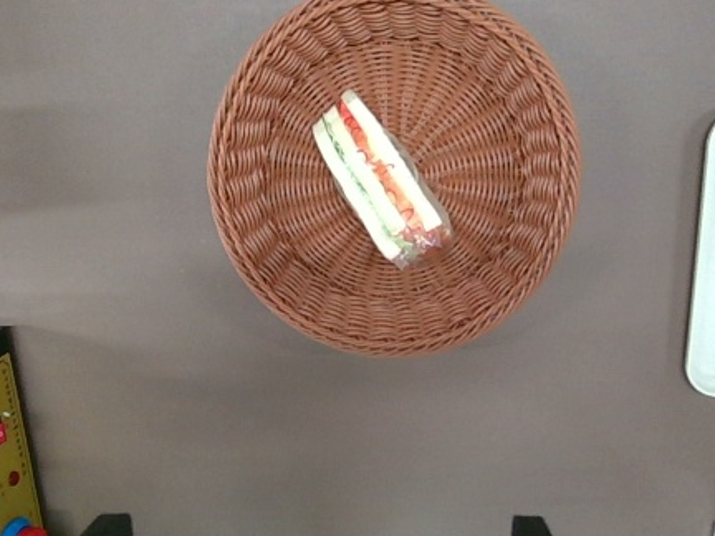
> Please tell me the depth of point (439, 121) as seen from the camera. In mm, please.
~535 millimeters
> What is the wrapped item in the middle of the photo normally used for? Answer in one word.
Eating
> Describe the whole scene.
A wrapped sandwich lies in a brown woven basket on a plain grey surface, seen from above. Part of a white object shows at the right edge, and part of a yellow object with red and blue details shows at the lower left. Two small dark shapes, probably the gripper's tips, poke in at the bottom edge.
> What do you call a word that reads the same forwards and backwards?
A word that reads the same in both directions is called a palindrome.
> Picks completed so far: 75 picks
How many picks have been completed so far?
75 picks
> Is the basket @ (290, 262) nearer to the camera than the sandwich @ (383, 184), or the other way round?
the sandwich
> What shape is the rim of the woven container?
Round
